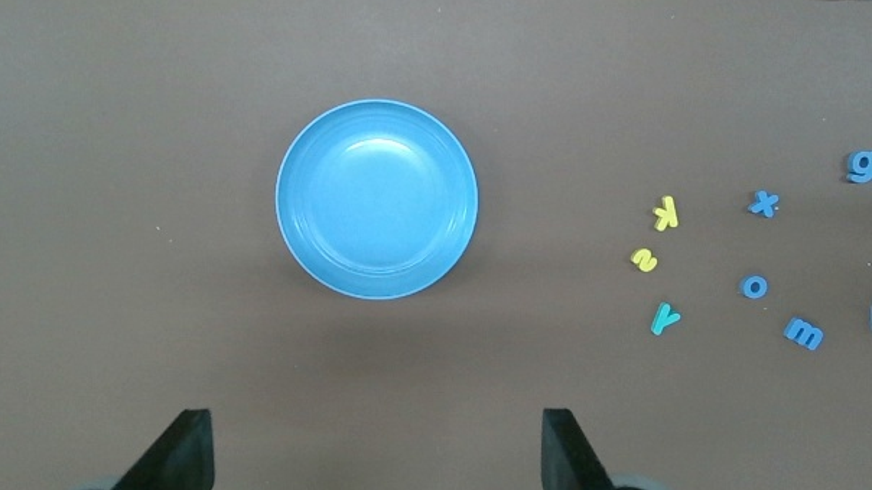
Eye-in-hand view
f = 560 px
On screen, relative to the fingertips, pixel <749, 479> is lower.
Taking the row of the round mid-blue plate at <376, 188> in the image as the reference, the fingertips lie below it.
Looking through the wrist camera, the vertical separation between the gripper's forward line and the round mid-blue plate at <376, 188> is 4.8 centimeters up.
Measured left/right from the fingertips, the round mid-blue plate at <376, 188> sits 2.9 centimeters left.
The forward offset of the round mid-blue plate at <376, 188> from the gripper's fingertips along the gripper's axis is 40.5 centimeters.
